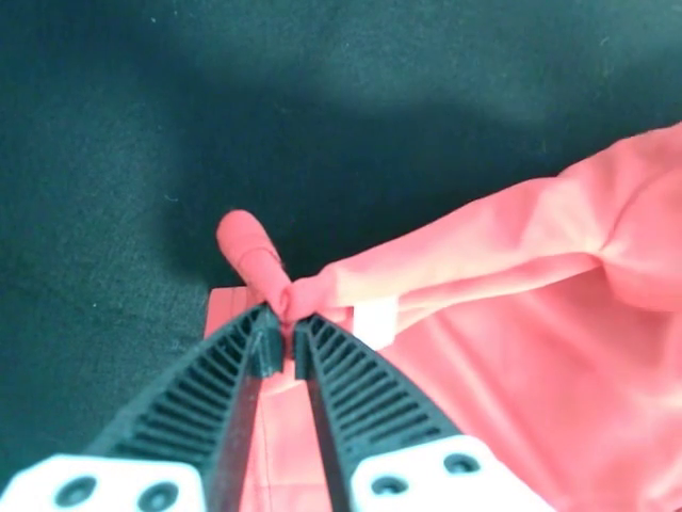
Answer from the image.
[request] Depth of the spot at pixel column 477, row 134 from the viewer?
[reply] It's roughly 197 millimetres from the lens.
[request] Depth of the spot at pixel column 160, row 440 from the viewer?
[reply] It's roughly 79 millimetres from the lens.
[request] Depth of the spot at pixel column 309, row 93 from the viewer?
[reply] It's roughly 203 millimetres from the lens.
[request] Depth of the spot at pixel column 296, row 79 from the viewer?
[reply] It's roughly 202 millimetres from the lens.
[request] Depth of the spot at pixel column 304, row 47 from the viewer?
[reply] It's roughly 201 millimetres from the lens.
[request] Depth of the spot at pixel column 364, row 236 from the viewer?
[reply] It's roughly 204 millimetres from the lens.
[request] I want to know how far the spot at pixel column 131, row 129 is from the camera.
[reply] It's about 200 millimetres away.
